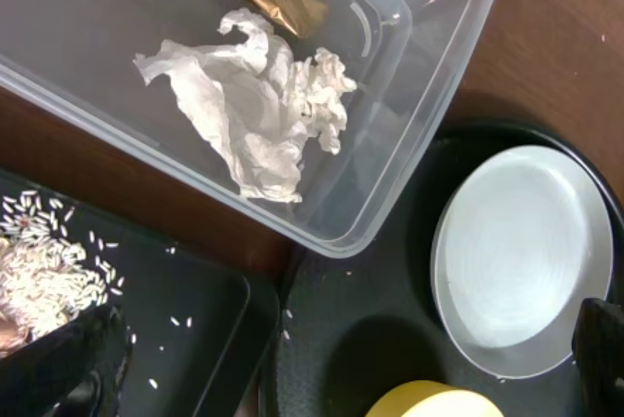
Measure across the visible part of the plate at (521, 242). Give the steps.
Physical span ≈ 18.5 cm
Edge pixels: (464, 354), (577, 164)
Span in the image = √((577 − 464)² + (354 − 164)²) = 221 px
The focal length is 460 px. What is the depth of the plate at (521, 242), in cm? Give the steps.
Distance from the camera = focal length × physical span / span in the image = 460 × 18.5 / 221 = 38.5 cm
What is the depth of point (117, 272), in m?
0.264
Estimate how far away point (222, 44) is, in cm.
28.7
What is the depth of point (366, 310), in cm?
33.2
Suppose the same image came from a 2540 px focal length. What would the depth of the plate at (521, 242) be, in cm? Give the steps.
Distance from the camera = focal length × physical span / span in the image = 2540 × 18.5 / 221 = 212.6 cm
